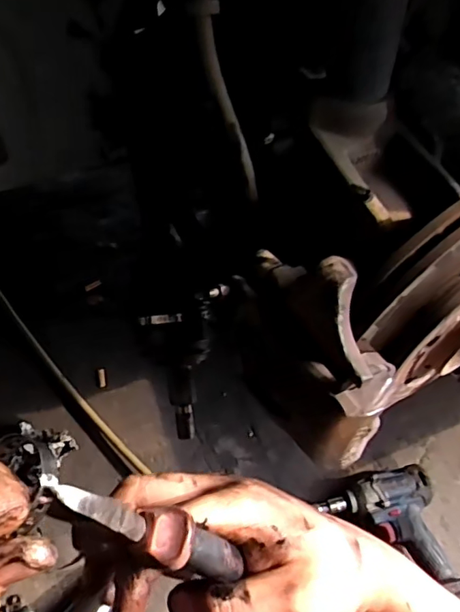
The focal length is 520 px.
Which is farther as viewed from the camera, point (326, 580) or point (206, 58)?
point (206, 58)

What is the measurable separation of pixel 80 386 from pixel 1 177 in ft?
1.464

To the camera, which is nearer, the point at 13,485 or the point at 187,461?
the point at 13,485

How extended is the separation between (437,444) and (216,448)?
0.383m

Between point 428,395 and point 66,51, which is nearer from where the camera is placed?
point 66,51

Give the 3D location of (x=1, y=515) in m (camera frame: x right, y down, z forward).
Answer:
(-0.070, 0.065, 0.158)

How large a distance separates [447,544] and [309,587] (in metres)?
0.644

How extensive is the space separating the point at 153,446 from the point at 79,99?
537mm

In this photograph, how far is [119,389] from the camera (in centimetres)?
87.0

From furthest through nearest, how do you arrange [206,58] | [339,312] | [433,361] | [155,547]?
[433,361] > [206,58] > [339,312] > [155,547]

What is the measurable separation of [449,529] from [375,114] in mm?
687

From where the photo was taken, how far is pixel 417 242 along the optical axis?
0.314m

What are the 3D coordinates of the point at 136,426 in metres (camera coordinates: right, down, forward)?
(-0.151, 0.196, 0.837)

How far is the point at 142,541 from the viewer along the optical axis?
0.707ft

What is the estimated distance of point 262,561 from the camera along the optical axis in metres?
0.266

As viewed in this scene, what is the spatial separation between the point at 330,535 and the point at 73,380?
2.121 feet

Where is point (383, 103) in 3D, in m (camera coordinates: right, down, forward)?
(0.109, -0.143, 0.380)

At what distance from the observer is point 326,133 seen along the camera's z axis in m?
0.381

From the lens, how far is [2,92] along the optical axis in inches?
16.95

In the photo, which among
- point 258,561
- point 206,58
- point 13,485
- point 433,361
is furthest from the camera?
point 433,361

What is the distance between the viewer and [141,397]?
87.0 centimetres

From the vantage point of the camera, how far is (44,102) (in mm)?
449

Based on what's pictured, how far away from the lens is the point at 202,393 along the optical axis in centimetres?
83.6
